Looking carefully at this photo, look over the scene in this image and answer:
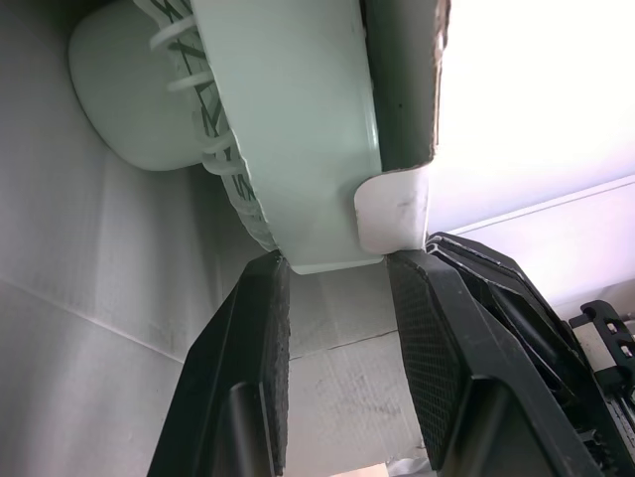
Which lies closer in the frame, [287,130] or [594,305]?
[287,130]

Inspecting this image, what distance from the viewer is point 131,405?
0.311ft

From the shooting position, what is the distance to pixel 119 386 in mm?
93

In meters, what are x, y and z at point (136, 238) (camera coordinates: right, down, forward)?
(-0.053, -0.001, 0.113)

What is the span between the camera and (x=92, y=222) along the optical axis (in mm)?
98

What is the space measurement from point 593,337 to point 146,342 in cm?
14.2

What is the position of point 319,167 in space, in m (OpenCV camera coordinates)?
(0.000, -0.013, 0.069)

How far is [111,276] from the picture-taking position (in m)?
0.099

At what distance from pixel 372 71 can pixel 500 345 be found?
0.048 metres

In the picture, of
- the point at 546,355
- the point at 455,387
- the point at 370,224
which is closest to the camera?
the point at 455,387

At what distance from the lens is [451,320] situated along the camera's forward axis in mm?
63

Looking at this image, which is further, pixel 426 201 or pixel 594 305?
pixel 594 305

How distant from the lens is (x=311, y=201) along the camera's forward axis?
7.3 centimetres

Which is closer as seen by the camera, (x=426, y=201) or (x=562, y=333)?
(x=426, y=201)

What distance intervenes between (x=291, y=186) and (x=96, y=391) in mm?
64

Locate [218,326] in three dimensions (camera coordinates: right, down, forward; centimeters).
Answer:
(-1.7, 1.5, 6.8)

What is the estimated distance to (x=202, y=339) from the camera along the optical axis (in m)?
0.067

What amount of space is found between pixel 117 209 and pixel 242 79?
6.6 cm

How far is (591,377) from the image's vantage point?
12.6 centimetres

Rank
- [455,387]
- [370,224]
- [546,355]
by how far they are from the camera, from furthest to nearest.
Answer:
1. [546,355]
2. [370,224]
3. [455,387]

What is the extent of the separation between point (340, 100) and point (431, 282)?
0.114 feet

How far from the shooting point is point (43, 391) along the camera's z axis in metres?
0.073

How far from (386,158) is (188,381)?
50mm
